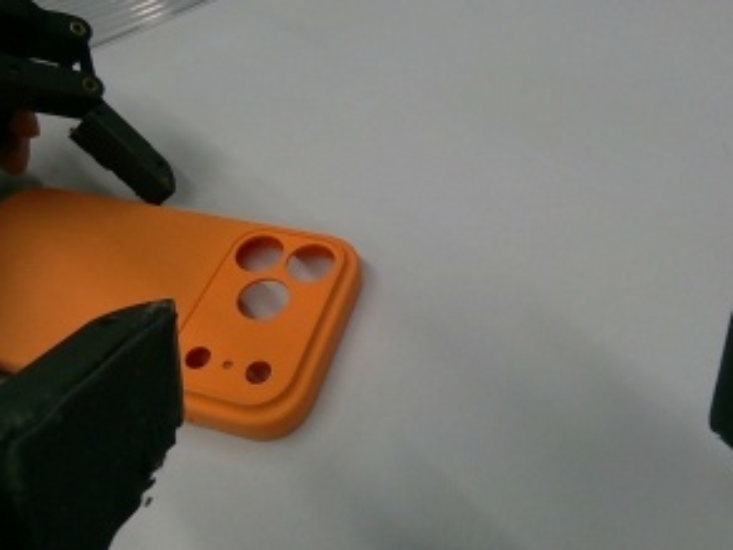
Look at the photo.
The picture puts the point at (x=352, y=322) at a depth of 18.7 cm.
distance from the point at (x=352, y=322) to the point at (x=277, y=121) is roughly 12.6 cm
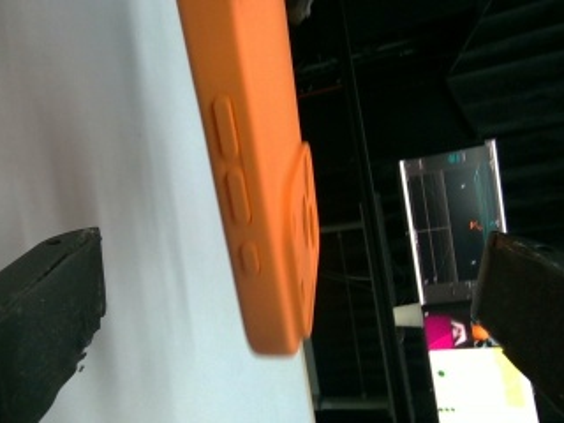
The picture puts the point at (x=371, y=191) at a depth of 106.8 cm.
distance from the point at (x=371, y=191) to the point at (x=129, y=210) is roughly 94.6 cm
